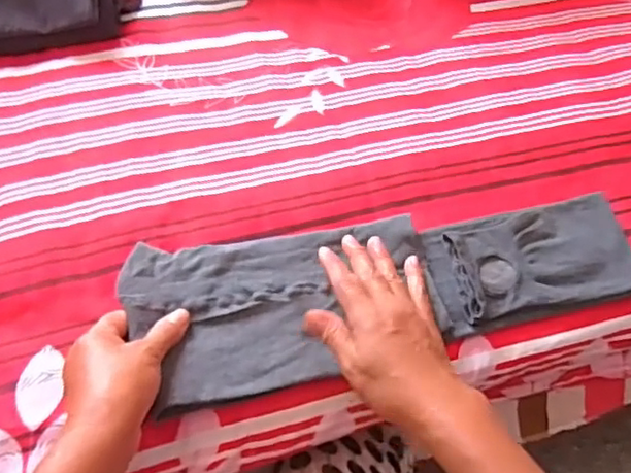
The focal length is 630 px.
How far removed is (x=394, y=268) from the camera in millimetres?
544

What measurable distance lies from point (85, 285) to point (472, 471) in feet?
1.15

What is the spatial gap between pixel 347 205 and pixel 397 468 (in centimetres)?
24.2

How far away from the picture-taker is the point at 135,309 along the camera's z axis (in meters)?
0.52

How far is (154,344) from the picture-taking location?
19.14 inches

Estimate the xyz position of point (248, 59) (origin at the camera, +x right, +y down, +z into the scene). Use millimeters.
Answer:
(-74, -200, 713)

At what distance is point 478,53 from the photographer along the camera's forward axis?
0.71 meters

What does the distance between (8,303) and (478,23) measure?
58.7cm

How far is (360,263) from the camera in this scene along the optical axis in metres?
0.54

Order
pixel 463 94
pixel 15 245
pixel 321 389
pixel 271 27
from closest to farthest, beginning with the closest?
pixel 321 389
pixel 15 245
pixel 463 94
pixel 271 27

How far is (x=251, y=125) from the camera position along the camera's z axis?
2.128 ft

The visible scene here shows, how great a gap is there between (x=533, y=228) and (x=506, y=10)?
336 millimetres

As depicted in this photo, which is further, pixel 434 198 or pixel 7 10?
pixel 7 10

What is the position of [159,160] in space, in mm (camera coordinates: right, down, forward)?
(-149, -75, 625)

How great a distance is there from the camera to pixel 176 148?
634 mm

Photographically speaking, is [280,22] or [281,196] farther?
[280,22]

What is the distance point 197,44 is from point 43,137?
195 millimetres

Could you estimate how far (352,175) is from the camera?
0.61 meters

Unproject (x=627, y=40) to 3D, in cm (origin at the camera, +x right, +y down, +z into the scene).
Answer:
(37.2, -23.4, 71.6)

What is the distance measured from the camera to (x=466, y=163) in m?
0.62

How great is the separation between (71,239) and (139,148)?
0.364ft

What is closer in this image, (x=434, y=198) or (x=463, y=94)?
(x=434, y=198)

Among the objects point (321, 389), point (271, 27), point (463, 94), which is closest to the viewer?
point (321, 389)
